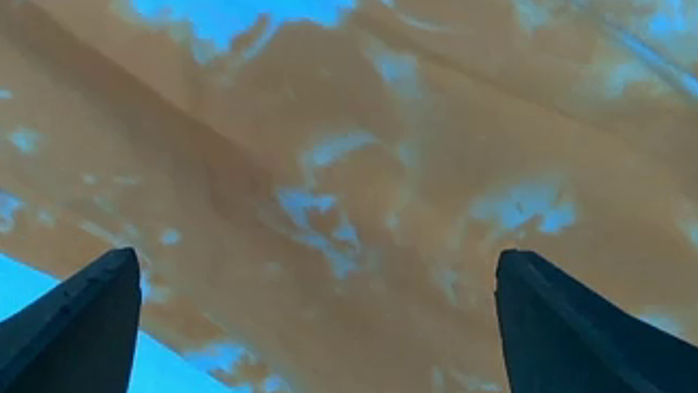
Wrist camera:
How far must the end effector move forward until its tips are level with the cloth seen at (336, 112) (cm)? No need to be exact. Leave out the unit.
11
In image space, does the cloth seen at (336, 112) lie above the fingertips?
yes
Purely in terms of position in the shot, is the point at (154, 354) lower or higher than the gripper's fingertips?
lower
